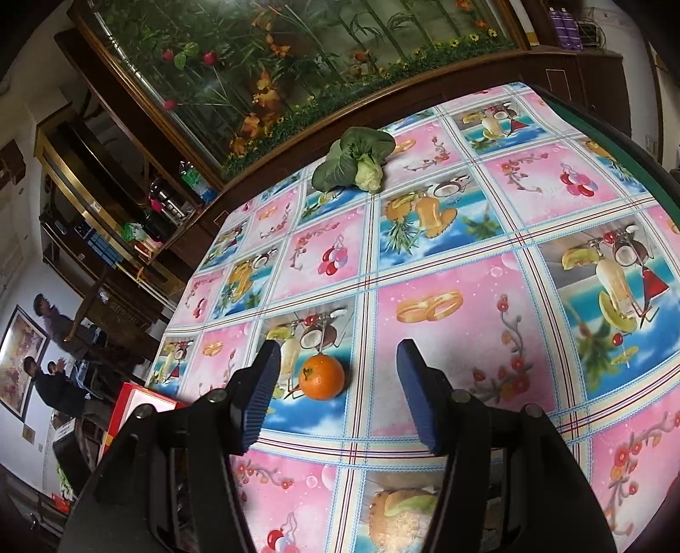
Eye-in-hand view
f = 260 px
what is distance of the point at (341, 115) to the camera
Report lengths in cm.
That's 99.2 cm.
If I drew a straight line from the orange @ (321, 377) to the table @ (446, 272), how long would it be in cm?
They're about 12.9 cm apart.
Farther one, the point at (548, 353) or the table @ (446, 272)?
The table @ (446, 272) is the more distant one.
